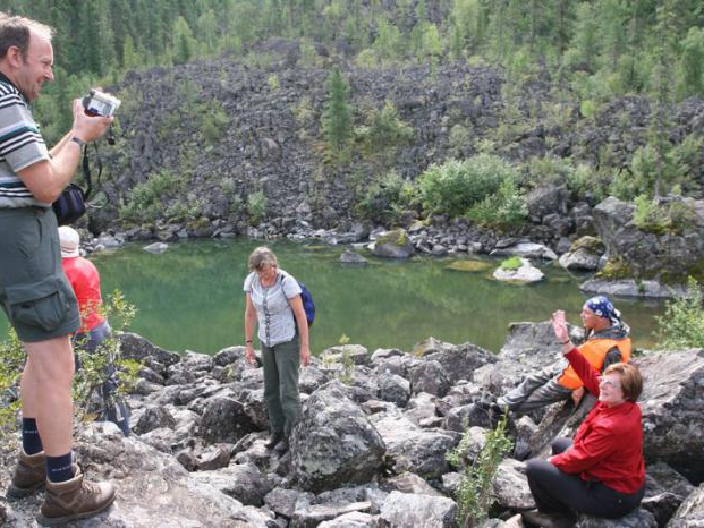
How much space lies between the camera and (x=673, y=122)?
112ft

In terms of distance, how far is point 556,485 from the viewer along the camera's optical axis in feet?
15.5

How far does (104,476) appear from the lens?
378 centimetres

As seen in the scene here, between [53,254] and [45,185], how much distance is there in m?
0.36

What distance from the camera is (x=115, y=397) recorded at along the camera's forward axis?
18.8 ft

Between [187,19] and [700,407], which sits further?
[187,19]

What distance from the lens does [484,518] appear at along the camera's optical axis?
467 centimetres

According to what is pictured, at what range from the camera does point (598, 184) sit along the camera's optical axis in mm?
30664

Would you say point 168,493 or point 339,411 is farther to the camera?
point 339,411

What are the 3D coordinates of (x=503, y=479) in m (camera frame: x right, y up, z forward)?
(1.24, -1.77, 5.32)

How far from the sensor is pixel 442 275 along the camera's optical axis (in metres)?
25.5

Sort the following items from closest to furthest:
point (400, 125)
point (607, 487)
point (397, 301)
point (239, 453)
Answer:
point (607, 487), point (239, 453), point (397, 301), point (400, 125)

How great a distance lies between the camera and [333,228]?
3692 centimetres

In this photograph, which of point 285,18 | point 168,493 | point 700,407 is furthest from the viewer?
point 285,18

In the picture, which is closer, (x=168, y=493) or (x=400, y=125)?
(x=168, y=493)

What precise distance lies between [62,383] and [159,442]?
156 inches

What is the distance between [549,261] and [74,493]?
25343 mm

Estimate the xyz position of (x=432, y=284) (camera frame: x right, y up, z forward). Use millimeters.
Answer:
(3015, -787, 24332)

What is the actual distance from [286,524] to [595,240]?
23.4m

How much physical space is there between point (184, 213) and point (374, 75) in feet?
61.5

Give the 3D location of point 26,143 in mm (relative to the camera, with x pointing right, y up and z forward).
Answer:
(-1452, 539, 2856)

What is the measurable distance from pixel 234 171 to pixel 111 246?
10911mm

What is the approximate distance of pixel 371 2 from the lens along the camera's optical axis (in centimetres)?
7056
